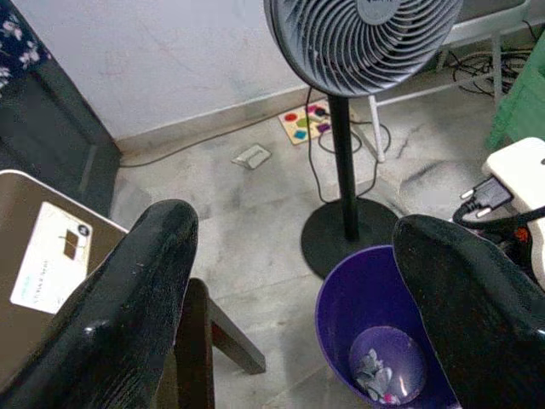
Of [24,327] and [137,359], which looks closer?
[137,359]

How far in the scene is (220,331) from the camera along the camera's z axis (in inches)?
23.42

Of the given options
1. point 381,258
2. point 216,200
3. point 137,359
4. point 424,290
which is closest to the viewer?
point 137,359

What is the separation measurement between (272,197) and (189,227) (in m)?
1.041

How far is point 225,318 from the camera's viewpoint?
0.630 metres

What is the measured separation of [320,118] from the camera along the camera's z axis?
4.331 feet

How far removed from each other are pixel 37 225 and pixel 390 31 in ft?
1.494

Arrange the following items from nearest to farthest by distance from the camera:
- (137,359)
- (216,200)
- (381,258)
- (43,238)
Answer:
(137,359) < (43,238) < (381,258) < (216,200)

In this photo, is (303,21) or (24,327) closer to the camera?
(24,327)

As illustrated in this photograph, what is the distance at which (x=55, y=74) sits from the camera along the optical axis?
111.5 cm

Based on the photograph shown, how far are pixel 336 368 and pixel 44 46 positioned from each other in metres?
1.249

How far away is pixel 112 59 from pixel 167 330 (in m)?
1.303

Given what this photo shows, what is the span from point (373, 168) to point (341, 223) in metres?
0.247

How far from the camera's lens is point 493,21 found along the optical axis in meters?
0.854

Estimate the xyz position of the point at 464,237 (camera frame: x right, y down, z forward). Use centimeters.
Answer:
(4.3, 0.7, 7.7)

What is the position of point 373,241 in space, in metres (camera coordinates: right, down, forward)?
(0.266, 0.099, 0.931)

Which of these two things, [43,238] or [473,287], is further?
[43,238]

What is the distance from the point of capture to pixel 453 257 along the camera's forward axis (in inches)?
2.88

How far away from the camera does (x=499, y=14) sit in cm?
84.7

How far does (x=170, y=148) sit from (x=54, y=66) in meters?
0.454

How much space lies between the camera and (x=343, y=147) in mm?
724

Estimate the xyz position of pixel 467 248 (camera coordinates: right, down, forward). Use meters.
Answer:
(0.041, 0.009, 0.073)

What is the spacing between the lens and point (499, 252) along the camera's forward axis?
0.072 meters
